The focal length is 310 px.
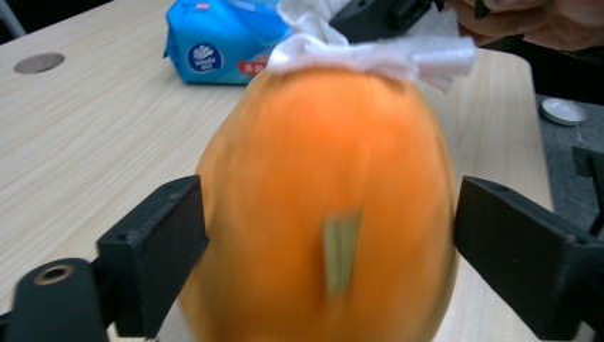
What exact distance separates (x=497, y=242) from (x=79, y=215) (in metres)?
0.237

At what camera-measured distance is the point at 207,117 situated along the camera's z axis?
28.0 cm

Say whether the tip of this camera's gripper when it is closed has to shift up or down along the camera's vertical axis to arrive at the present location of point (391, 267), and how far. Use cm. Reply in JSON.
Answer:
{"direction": "down", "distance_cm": 2.0}

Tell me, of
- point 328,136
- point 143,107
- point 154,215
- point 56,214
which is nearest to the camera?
point 154,215

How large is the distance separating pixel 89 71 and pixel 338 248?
37.4cm

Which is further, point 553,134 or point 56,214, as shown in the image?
point 553,134

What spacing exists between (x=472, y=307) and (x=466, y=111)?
190mm

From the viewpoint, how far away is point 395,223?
0.292ft

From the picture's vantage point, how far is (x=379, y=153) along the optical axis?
90 mm

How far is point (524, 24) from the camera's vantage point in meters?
0.167

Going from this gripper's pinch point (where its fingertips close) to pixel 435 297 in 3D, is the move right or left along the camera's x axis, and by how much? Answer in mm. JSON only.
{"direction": "right", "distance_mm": 28}

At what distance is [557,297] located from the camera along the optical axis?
6.2 centimetres

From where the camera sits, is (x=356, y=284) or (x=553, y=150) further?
(x=553, y=150)

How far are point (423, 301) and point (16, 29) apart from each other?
209.1cm

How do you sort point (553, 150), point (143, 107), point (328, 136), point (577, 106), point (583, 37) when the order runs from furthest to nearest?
point (577, 106), point (553, 150), point (143, 107), point (583, 37), point (328, 136)

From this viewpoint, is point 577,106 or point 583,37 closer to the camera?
point 583,37

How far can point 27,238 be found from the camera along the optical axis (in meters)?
0.194

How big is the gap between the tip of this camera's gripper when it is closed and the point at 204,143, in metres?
0.171

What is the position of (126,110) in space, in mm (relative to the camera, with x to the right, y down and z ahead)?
(-164, -57, 287)

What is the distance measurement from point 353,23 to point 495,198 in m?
0.070

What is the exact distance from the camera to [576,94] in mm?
1185

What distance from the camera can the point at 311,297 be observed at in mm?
77

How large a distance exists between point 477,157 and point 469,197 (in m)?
0.187

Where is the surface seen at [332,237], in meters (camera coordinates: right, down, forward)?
(0.008, 0.017, 0.082)

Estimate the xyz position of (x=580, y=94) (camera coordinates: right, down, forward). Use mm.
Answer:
(1069, -294, 1178)

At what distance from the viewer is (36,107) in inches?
11.40

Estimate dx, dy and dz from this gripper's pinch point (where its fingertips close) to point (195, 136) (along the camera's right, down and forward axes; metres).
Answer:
(-0.100, -0.037, 0.149)
